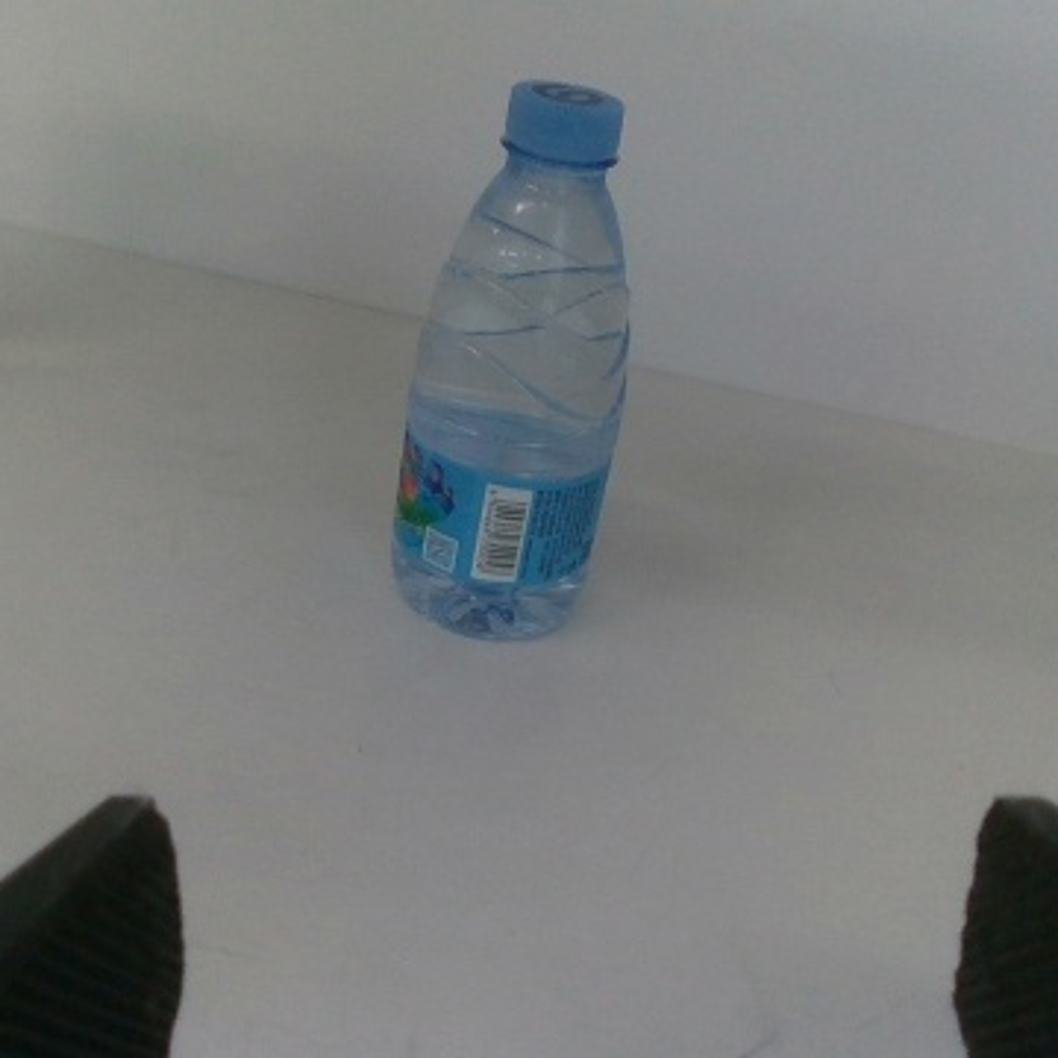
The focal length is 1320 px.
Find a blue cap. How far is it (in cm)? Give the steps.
Pixel: (559, 116)
Opposite edges: (510, 114), (617, 132)
Apparent span = sqrt((617 - 510)^2 + (132 - 114)^2) = 109 px
Actual span: about 2.9 cm
Distance = focal length * actual span / apparent span = 1320 * 2.9 / 109 = 35.1 cm
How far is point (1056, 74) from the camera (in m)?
0.55
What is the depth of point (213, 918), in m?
0.30
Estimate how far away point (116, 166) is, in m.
0.63
